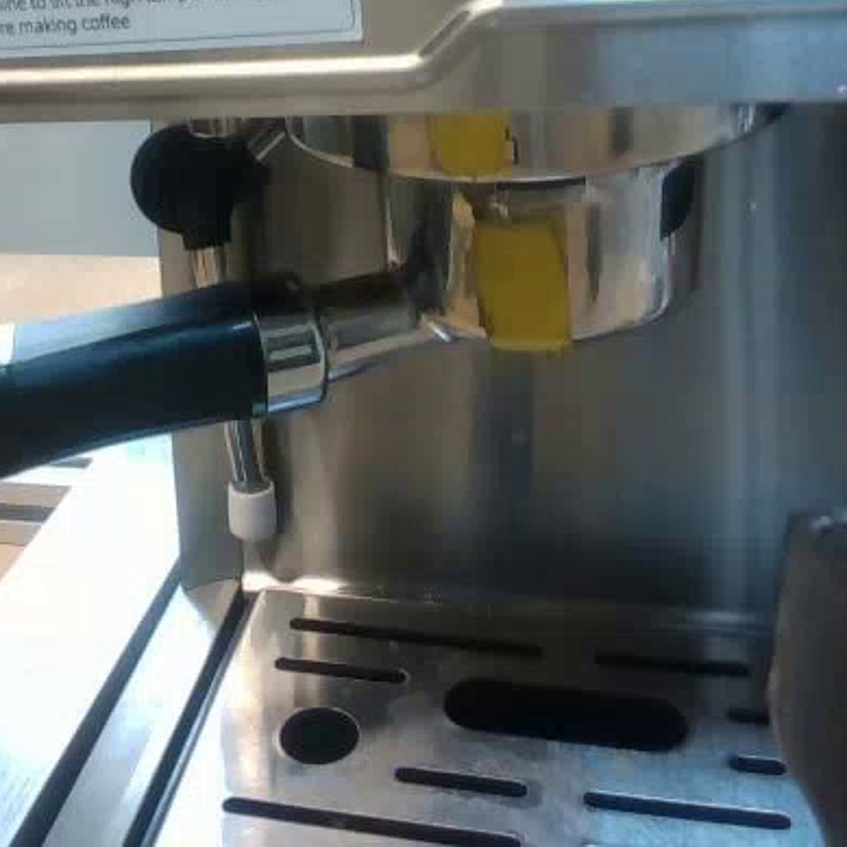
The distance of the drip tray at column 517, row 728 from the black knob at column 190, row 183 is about fifteen centimetres.
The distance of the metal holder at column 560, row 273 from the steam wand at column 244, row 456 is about thirteen centimetres.
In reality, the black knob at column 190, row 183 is three centimetres wide.
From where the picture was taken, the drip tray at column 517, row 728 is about thirty-two centimetres away.
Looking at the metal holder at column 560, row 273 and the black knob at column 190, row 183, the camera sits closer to the metal holder.
